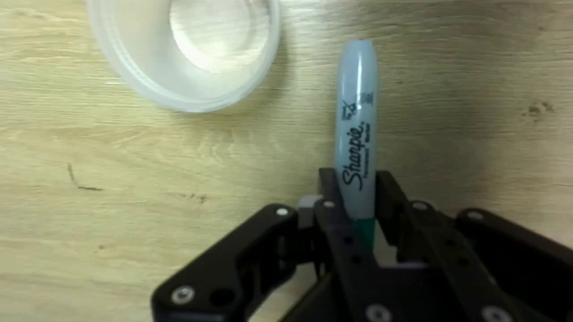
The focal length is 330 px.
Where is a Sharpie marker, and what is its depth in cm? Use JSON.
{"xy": [355, 149], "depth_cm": 15.7}
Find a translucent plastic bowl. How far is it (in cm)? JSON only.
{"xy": [190, 48], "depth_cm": 26.8}
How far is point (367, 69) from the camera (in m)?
0.156
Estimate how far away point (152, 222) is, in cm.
33.0
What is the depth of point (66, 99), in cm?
29.6
